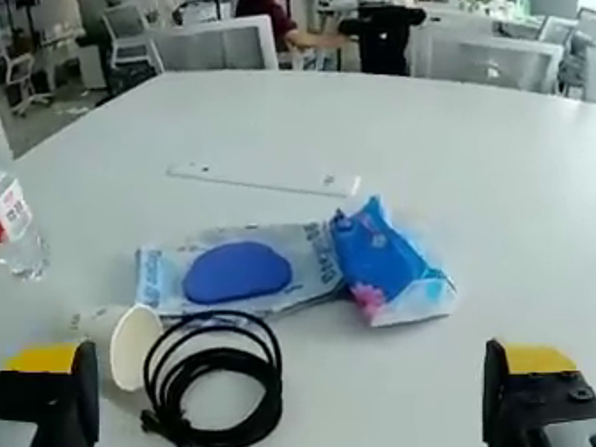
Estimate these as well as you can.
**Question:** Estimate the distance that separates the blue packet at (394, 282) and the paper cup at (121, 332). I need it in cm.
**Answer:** 23.9

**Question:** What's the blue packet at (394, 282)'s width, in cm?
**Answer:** 7.4

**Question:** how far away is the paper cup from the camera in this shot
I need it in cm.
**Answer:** 27.3

